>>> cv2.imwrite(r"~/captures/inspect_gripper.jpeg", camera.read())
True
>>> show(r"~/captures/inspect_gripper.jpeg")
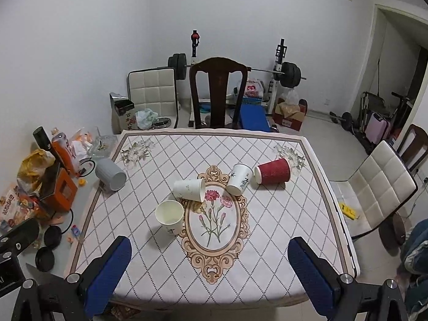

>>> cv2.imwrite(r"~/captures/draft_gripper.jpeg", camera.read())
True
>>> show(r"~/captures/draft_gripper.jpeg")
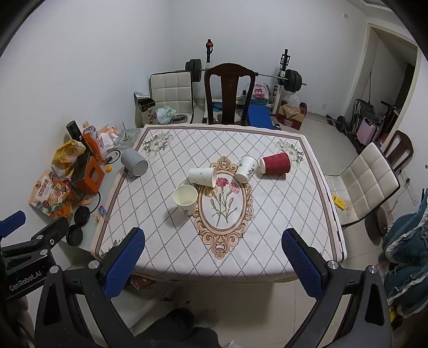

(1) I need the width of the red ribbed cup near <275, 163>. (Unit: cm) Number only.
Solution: 7.9
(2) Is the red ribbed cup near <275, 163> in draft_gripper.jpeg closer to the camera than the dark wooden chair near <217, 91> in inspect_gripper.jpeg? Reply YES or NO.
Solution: YES.
